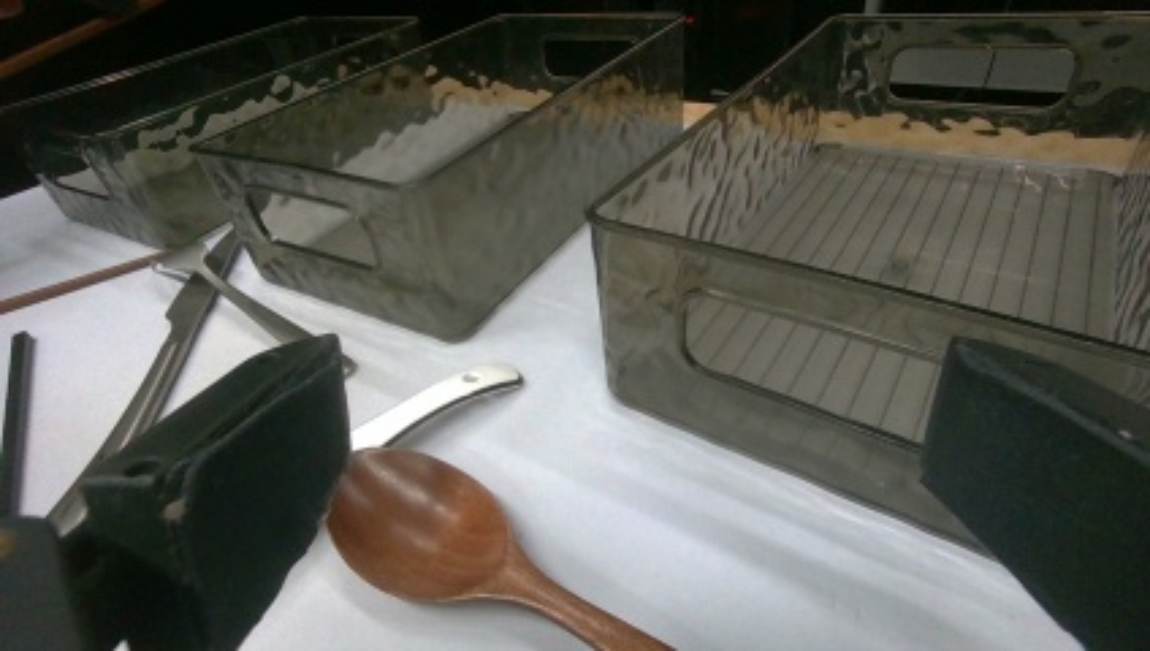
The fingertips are 3.4 inches off the work surface.
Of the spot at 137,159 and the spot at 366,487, the spot at 137,159 is higher.
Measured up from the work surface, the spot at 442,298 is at 1.0 inches.
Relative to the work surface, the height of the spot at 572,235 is 0.0 inches.
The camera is 6.4 inches above the work surface.
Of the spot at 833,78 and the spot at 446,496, the spot at 446,496 is lower.
